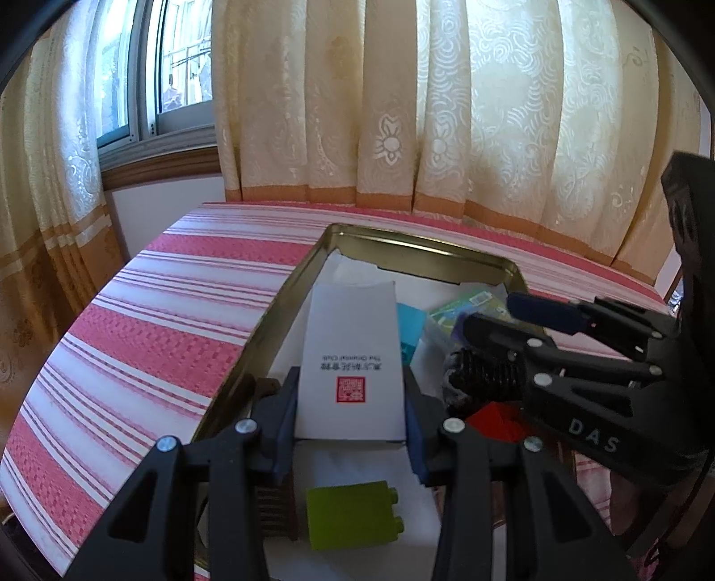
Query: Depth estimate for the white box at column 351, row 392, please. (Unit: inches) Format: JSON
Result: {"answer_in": 3.9}
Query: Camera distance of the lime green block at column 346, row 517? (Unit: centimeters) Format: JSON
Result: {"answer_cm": 9.3}
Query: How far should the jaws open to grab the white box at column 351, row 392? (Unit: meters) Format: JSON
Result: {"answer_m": 0.039}
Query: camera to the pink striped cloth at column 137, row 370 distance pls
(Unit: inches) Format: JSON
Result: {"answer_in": 6.9}
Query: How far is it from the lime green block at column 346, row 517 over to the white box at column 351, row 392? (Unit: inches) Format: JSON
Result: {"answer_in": 2.4}
